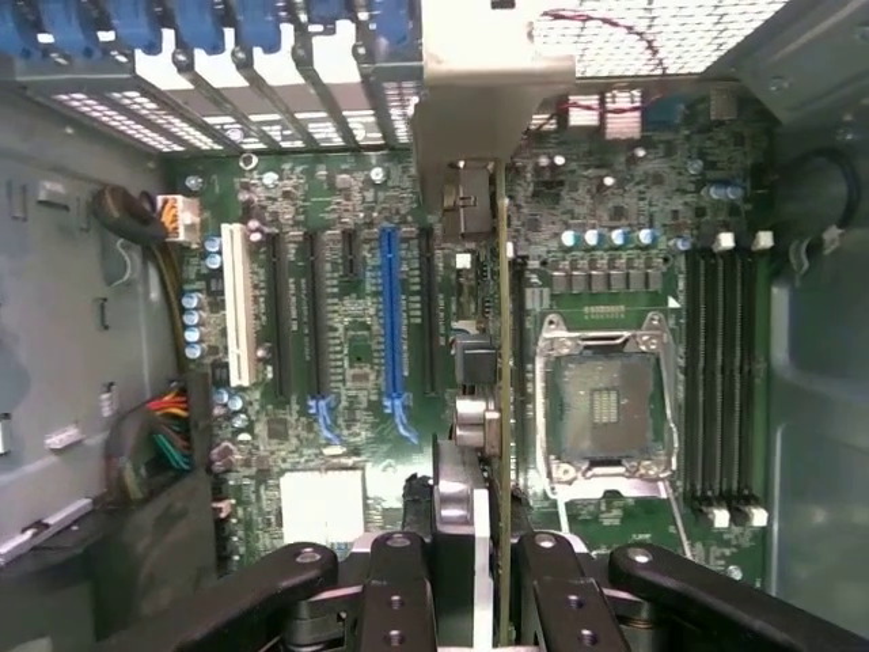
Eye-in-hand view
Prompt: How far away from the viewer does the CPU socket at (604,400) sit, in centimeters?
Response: The CPU socket at (604,400) sits about 29.3 centimeters away.

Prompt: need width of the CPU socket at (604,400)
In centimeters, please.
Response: 7.5 centimeters or so.

